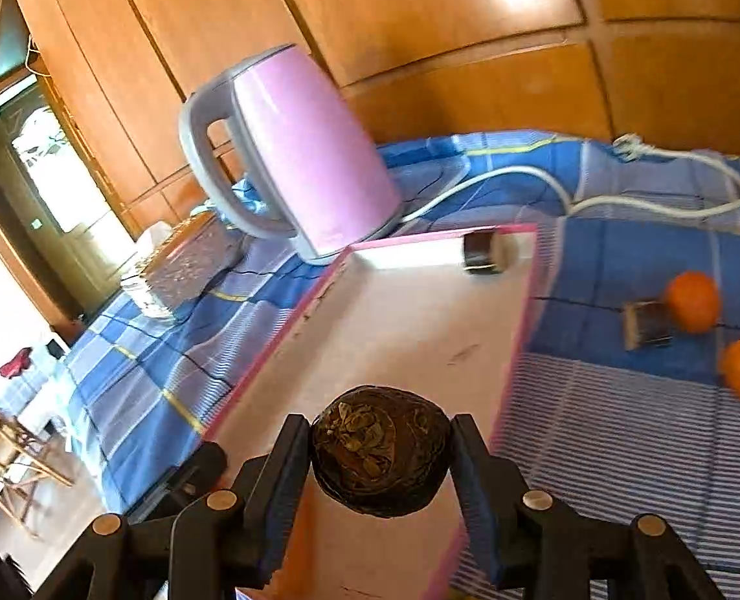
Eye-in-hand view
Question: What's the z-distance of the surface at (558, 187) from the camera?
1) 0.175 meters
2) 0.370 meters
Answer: 2

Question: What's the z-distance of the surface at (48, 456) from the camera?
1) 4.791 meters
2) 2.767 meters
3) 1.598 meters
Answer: 3

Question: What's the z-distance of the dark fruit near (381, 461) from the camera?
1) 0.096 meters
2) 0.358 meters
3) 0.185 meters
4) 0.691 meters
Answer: 1

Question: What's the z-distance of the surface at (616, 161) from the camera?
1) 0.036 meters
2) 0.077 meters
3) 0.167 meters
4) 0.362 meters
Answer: 4

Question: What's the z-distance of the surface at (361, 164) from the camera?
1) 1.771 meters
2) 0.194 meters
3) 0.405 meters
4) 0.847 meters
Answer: 3

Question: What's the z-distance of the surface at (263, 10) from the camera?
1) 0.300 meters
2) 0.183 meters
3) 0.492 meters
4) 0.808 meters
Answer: 3

